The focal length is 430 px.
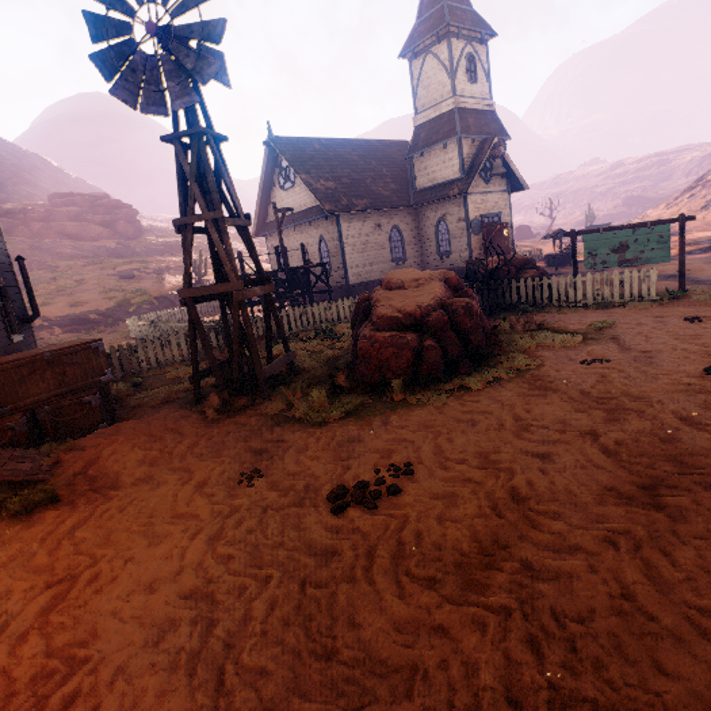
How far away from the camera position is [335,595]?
355 cm

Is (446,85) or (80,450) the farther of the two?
(446,85)

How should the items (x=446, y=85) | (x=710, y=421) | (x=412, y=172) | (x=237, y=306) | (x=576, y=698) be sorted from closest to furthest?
(x=576, y=698)
(x=710, y=421)
(x=237, y=306)
(x=446, y=85)
(x=412, y=172)

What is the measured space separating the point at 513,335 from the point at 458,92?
62.0 feet

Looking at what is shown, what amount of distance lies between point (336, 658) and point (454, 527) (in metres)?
1.57

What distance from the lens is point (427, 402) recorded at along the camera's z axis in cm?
727

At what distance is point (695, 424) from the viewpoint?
5.22m

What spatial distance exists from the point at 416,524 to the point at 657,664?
2.05 meters

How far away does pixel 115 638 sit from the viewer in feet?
11.5

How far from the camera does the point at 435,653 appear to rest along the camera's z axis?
2878mm

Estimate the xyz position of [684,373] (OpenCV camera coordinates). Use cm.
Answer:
(536, 28, 686)

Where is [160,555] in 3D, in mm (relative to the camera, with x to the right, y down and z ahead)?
(-1933, 1992, 4447)

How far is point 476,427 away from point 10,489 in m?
6.38

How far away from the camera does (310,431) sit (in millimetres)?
6957

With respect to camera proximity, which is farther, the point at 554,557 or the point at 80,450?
the point at 80,450

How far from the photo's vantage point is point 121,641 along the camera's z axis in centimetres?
347

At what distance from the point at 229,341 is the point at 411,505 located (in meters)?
7.15

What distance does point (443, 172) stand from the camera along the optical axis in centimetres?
2459

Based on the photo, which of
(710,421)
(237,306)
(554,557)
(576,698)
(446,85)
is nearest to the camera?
(576,698)

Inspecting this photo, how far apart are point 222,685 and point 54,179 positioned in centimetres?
9472

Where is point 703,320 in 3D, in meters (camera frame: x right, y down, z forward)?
(8.02, -0.82, 9.65)

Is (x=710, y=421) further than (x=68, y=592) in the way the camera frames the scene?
Yes

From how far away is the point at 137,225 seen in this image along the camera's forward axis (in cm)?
5931
